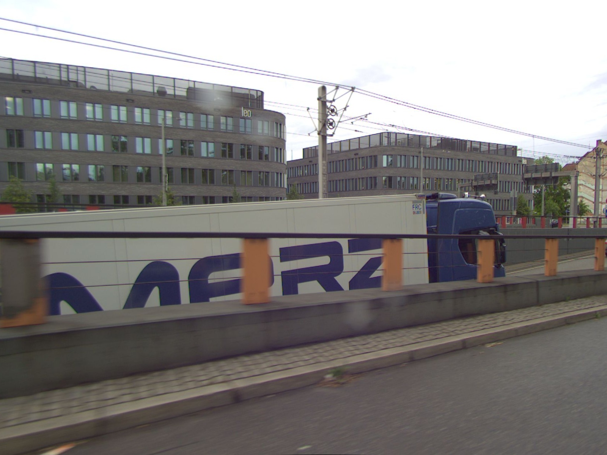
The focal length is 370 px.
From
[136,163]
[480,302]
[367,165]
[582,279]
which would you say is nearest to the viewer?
[480,302]

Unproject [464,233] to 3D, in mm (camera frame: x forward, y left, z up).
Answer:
(8341, -3701, -140)

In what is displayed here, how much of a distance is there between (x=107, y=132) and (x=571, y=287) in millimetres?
52664

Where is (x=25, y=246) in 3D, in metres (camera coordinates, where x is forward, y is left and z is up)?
(4.41, 3.12, -0.21)

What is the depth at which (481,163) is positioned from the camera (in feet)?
238

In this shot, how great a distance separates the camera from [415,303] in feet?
16.6

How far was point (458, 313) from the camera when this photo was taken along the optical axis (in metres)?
5.49

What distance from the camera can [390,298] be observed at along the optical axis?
5080mm

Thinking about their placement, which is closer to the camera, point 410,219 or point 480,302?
point 480,302

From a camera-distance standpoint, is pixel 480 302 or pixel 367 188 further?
pixel 367 188

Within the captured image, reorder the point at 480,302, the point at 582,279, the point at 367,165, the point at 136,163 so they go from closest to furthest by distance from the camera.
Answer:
1. the point at 480,302
2. the point at 582,279
3. the point at 136,163
4. the point at 367,165

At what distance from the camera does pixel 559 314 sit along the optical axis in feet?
20.5

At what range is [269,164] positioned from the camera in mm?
56809

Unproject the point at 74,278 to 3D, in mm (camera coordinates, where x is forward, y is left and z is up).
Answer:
(4658, 2743, -583)

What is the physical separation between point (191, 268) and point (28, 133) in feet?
172

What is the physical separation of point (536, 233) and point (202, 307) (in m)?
23.2

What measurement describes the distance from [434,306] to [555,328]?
7.20ft

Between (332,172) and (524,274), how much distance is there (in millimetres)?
57845

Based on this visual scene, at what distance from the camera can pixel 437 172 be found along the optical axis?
68.4m

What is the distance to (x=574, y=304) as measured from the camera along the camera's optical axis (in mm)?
6986

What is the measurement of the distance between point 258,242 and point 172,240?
1.24 m

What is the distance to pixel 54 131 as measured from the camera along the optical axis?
1844 inches
